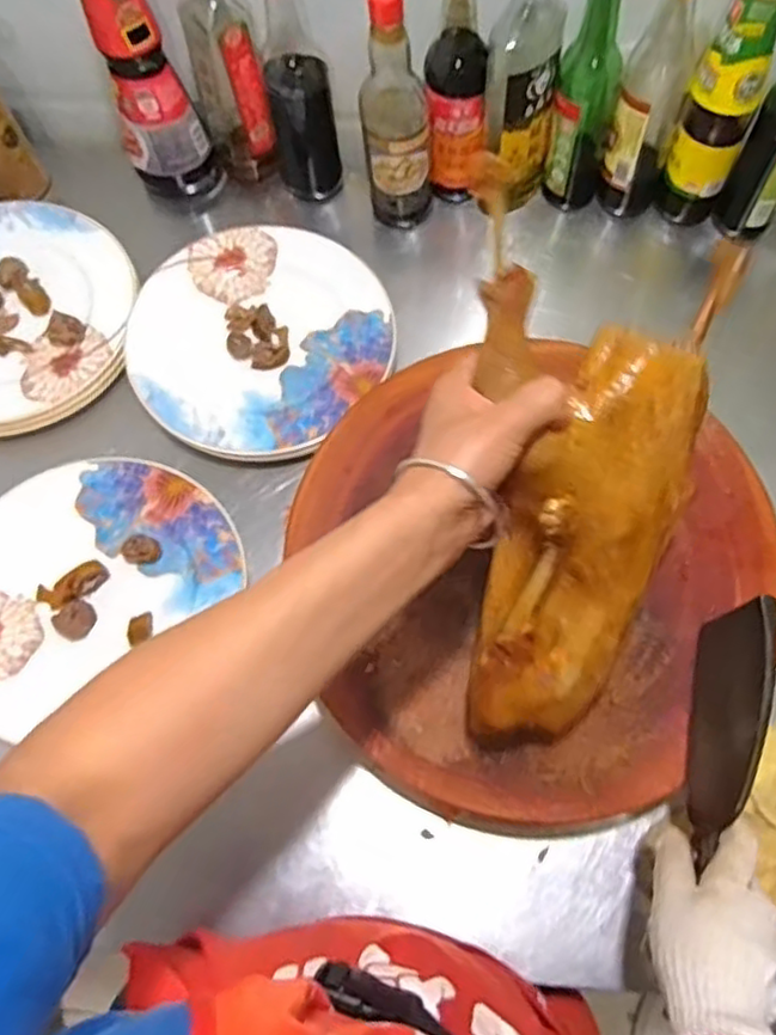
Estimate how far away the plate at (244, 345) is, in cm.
73.1
